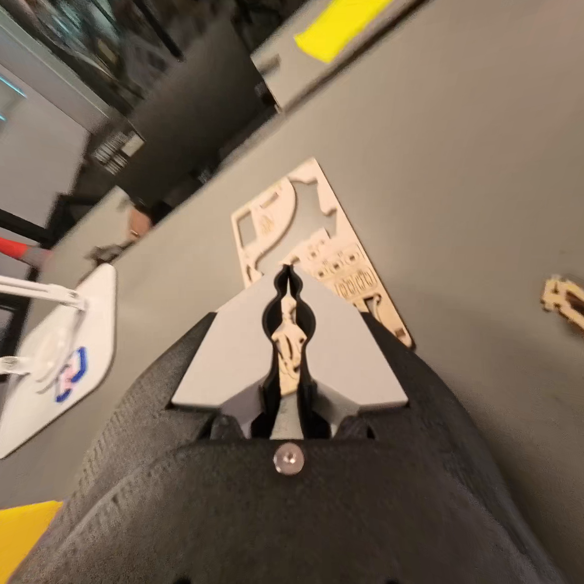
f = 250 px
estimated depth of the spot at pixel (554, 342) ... 3.9 inches
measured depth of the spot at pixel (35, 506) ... 5.0 inches
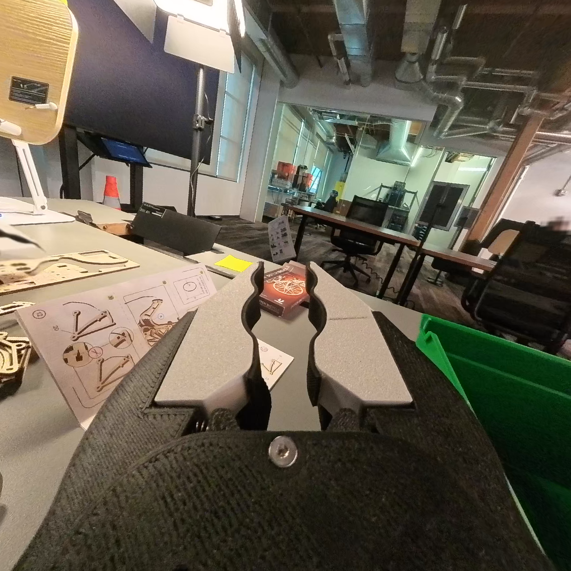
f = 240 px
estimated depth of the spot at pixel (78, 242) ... 17.3 inches
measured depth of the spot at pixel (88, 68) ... 48.8 inches
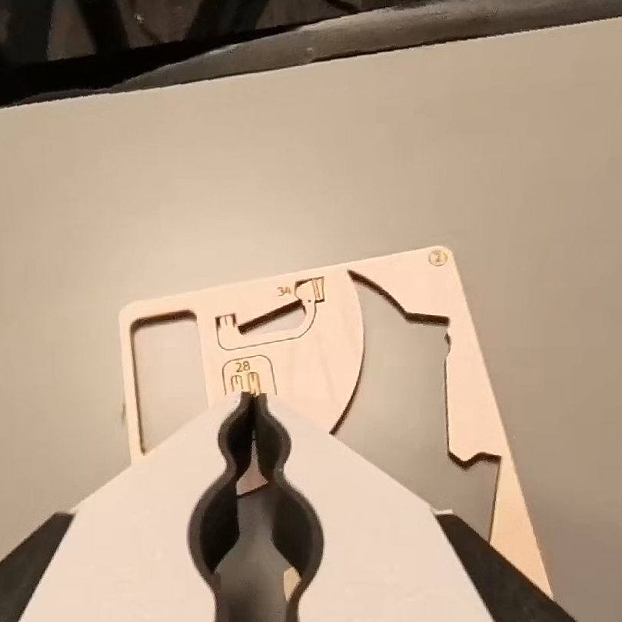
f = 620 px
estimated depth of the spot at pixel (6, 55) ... 11.3 inches
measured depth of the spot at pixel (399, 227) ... 7.2 inches
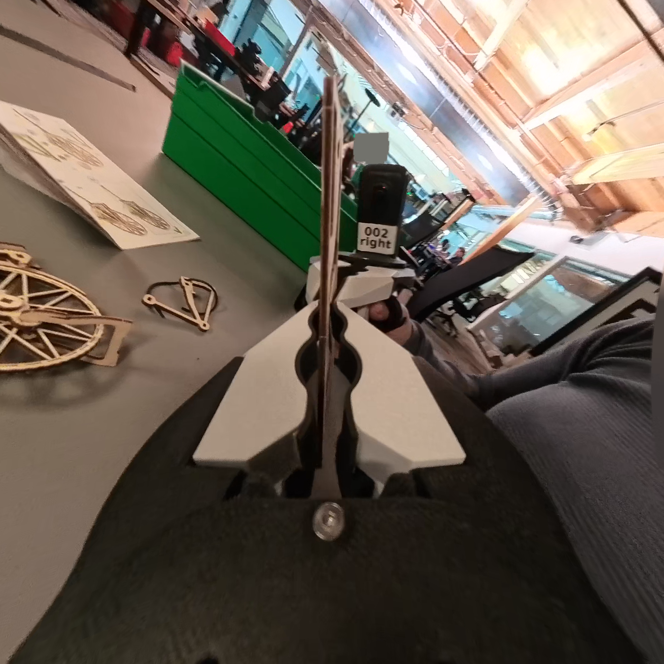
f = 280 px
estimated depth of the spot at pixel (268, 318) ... 10.6 inches
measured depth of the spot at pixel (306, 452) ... 2.8 inches
